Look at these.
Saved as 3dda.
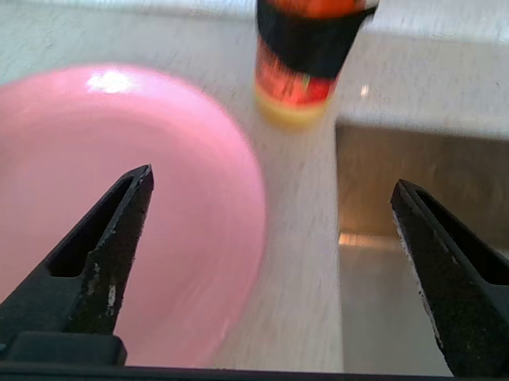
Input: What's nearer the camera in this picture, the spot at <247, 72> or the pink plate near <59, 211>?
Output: pink plate near <59, 211>
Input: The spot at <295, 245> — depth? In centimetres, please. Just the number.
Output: 20.2
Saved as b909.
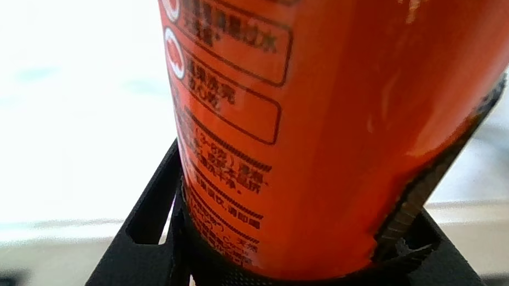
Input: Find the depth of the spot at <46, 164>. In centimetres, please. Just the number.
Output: 47.2
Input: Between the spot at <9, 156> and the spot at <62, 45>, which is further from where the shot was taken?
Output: spot at <9, 156>
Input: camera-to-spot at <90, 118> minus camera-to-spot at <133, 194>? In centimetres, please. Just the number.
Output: -10.7
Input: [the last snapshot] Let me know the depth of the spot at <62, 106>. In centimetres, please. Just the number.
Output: 40.6
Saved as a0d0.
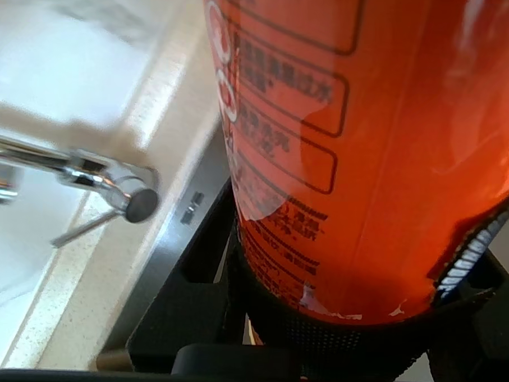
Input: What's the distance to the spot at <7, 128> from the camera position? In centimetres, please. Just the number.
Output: 41.9
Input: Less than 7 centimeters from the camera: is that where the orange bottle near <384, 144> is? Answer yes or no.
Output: yes
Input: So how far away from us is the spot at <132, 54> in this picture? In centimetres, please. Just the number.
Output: 48.7
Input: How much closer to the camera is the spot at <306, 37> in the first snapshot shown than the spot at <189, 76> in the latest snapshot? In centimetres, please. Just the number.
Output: 33.7
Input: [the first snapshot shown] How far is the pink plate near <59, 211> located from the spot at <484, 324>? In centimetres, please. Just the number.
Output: 20.3
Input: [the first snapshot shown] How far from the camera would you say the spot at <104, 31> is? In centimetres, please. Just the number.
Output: 28.6
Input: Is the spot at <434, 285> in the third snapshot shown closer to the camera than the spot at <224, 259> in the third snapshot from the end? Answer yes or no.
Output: yes
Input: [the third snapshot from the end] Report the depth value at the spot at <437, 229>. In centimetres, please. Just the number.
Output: 9.5
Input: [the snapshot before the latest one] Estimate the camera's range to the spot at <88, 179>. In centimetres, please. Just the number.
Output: 50.2
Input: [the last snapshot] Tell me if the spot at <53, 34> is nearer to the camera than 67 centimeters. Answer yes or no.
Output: yes
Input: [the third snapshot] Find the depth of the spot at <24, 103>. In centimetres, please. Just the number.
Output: 42.5
